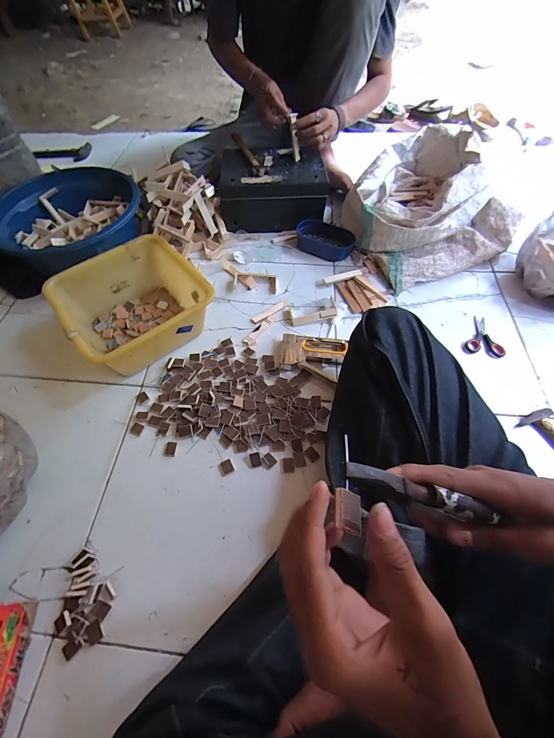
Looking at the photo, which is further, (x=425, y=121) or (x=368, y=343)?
(x=425, y=121)

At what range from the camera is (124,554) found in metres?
0.462

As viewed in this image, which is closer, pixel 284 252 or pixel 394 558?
pixel 394 558

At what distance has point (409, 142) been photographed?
0.920 meters

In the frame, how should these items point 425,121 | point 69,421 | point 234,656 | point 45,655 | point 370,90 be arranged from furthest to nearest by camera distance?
point 425,121
point 370,90
point 69,421
point 45,655
point 234,656

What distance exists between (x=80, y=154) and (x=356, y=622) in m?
1.549

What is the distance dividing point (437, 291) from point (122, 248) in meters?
0.735

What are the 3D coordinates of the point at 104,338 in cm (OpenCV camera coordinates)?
(-38.6, -6.8, 67.9)

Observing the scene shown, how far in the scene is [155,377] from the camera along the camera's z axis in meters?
0.630

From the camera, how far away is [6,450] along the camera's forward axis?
438 mm

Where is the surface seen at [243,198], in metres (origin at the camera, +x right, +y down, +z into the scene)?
(-0.089, -0.445, 0.814)

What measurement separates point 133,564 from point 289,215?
0.850m

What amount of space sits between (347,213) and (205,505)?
0.785m

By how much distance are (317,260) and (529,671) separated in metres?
0.786

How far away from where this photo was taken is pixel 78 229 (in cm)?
76.6

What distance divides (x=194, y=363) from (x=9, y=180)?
0.845m

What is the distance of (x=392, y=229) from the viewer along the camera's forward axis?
0.724 meters

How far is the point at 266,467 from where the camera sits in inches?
21.42

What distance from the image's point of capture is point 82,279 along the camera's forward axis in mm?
662

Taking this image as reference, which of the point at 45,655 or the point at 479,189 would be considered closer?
the point at 45,655

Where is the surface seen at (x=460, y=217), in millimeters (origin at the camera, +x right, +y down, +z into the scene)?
(423, -354, 754)

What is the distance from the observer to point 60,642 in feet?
1.333

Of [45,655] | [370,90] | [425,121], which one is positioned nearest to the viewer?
[45,655]
